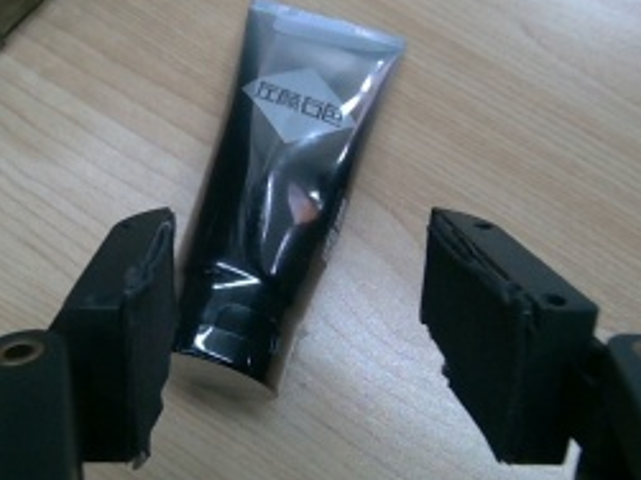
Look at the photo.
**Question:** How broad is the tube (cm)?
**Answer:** 4.1

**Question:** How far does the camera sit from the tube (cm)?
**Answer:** 19.3

